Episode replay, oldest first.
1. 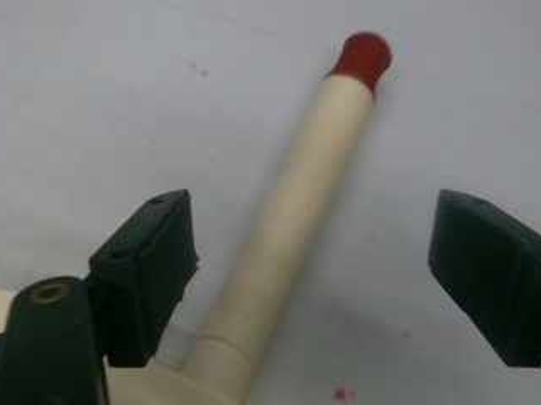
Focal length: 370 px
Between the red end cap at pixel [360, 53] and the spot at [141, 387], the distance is 14 centimetres.
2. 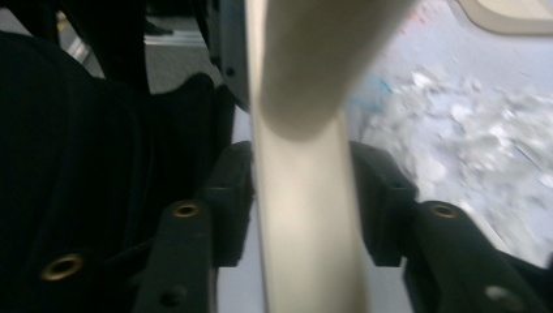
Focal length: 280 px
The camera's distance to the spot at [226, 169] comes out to 9 centimetres.
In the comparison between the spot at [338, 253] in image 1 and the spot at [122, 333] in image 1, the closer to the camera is the spot at [122, 333] in image 1.
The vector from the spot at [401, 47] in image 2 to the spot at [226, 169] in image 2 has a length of 25 centimetres.
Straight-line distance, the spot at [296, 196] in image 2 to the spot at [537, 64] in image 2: 31 centimetres.
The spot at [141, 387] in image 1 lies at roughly 8 centimetres from the camera.
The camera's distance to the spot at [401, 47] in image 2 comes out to 27 centimetres.
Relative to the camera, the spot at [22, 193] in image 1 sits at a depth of 14 centimetres.
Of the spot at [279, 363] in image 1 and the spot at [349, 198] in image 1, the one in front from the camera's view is the spot at [279, 363] in image 1.
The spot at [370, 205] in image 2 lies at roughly 8 centimetres from the camera.
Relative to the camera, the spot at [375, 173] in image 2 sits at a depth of 8 centimetres.
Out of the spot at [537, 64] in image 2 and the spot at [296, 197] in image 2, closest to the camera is the spot at [296, 197] in image 2.
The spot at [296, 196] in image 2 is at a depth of 8 centimetres.
